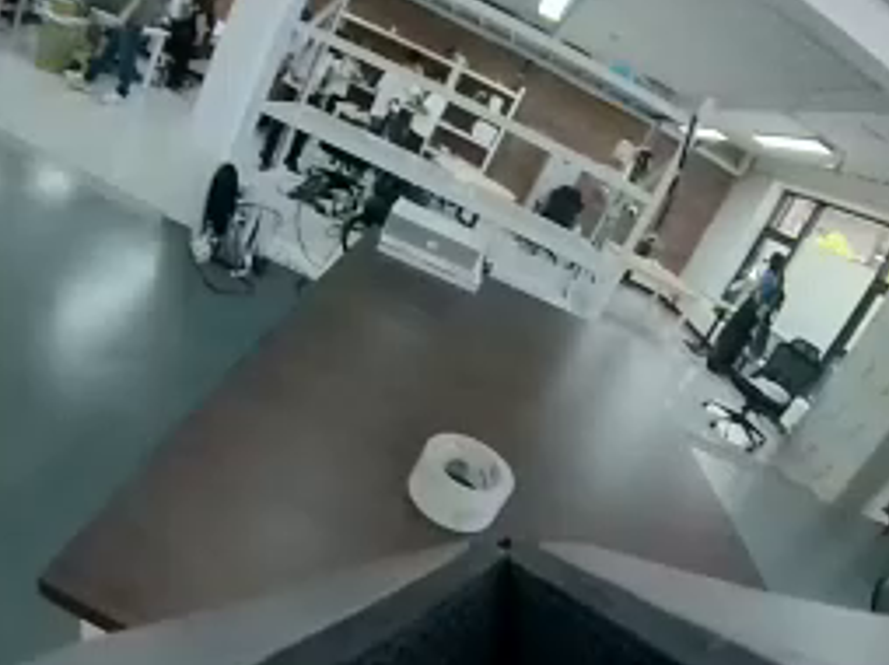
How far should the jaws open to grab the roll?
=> 4.1 inches
